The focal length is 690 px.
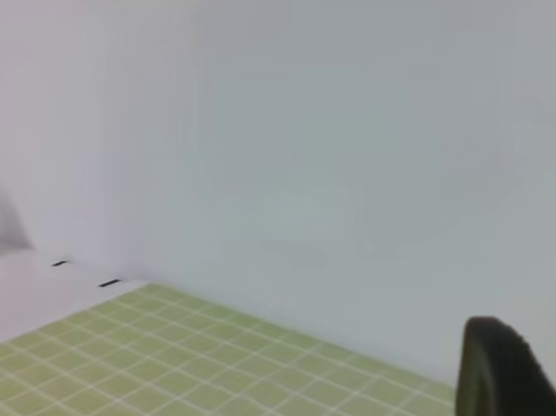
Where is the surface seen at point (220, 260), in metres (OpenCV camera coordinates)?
(-0.076, 0.070, 0.927)

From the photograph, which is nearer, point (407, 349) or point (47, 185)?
point (407, 349)

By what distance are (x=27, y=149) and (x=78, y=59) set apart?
0.795 feet

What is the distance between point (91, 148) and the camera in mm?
1068

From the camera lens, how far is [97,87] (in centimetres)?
101.8

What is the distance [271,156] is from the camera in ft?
2.687

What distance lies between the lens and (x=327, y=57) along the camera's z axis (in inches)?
28.74

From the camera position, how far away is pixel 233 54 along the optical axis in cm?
81.8

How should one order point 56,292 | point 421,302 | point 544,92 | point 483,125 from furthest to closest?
point 56,292, point 421,302, point 483,125, point 544,92

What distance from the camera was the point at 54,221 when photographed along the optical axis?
1.200 meters

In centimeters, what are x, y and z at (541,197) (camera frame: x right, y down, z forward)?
(23.2, -0.9, 61.4)

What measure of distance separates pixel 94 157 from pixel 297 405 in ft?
1.822

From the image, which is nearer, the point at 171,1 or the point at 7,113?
the point at 171,1

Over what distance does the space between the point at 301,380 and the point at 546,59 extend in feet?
1.299

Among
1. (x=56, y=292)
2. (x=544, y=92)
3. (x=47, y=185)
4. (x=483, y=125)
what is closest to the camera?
(x=544, y=92)

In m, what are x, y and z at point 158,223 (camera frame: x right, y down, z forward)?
(-0.173, 0.023, 1.001)

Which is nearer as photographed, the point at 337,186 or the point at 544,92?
the point at 544,92

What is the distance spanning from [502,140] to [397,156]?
11.1 centimetres

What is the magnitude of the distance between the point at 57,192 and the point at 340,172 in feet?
1.976

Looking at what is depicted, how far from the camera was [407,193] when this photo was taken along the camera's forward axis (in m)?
0.705

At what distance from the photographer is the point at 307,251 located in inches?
32.17

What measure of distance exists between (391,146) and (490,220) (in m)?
0.124

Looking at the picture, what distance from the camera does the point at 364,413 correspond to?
0.673m
